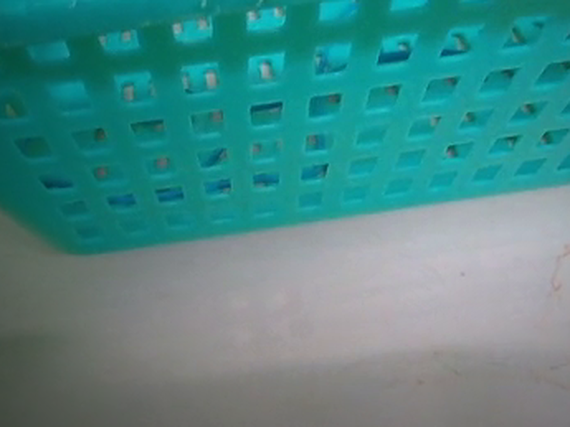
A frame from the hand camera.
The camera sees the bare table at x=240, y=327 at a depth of 6.3 inches.
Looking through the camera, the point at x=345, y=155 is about 5.3 inches away.
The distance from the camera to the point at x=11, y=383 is 5.9 inches.
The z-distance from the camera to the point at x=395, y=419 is 5.7 inches.
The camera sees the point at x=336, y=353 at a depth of 6.1 inches.
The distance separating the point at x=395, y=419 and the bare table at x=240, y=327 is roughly 1.6 inches.
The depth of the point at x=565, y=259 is 6.6 inches.
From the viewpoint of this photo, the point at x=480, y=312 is 6.3 inches away.
